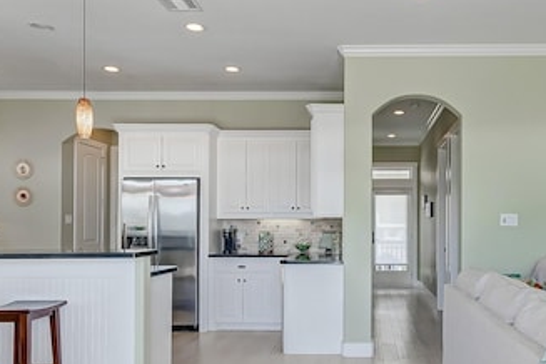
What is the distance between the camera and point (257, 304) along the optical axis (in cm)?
616

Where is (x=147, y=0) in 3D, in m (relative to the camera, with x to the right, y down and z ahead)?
(-0.86, -1.29, 4.05)

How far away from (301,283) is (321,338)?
1.82 ft

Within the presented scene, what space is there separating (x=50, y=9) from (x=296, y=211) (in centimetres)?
327

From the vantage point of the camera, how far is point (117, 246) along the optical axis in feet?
21.9

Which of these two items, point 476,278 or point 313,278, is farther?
point 313,278

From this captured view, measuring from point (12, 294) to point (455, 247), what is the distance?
4.60m

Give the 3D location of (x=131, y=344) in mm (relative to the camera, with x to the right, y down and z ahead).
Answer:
(-898, 1073, 3584)

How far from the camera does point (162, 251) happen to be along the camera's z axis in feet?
20.8

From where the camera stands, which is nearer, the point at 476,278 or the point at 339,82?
the point at 476,278

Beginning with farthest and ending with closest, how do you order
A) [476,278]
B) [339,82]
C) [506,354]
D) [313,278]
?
[339,82]
[313,278]
[476,278]
[506,354]

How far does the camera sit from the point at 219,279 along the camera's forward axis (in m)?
6.28

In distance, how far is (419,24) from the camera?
4.13m

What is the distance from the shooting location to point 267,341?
555 centimetres

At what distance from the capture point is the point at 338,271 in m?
4.91

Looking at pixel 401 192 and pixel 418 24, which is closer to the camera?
pixel 418 24

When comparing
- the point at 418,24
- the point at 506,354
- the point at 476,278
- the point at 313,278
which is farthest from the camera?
the point at 313,278

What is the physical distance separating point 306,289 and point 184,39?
2.51m

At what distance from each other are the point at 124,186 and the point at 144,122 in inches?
34.7

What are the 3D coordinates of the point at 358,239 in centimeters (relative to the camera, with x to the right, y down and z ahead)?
(81, 54, 478)

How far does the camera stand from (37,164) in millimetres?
6997

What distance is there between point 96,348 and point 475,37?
3787 millimetres

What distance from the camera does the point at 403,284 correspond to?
32.3ft
